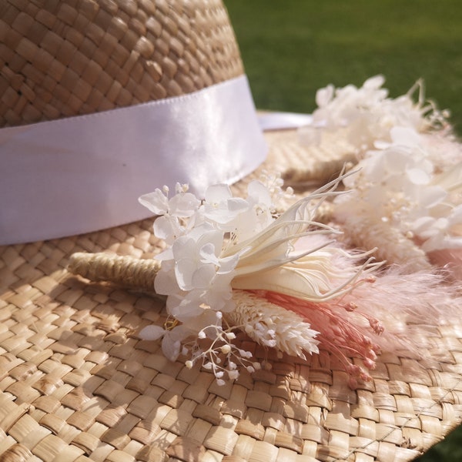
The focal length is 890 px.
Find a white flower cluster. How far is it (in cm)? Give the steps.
Position in the image: (243, 269)
Edge pixels: (139, 334), (336, 232)
Apparent span = √((336 − 139)² + (334 − 232)²) = 222 px
Actual span ≈ 7.6 cm
Distance = focal length × actual span ÷ apparent span = 890 × 7.6 ÷ 222 = 30.5 cm
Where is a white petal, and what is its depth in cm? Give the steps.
Position in the image: (185, 272)
Edge pixels: (184, 289), (185, 258)
Apparent span = √((185 − 184)² + (289 − 258)²) = 31 px
Actual span ≈ 1.1 cm
Distance = focal length × actual span ÷ apparent span = 890 × 1.1 ÷ 31 = 31.6 cm
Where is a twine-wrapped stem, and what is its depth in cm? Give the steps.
Position in the image: (115, 269)
Edge pixels: (69, 262), (155, 275)
Apparent span = √((155 − 69)² + (275 − 262)²) = 87 px
Actual span ≈ 3.3 cm
Distance = focal length × actual span ÷ apparent span = 890 × 3.3 ÷ 87 = 33.8 cm
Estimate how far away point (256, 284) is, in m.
0.31
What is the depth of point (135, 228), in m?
0.38
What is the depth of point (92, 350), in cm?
32.4
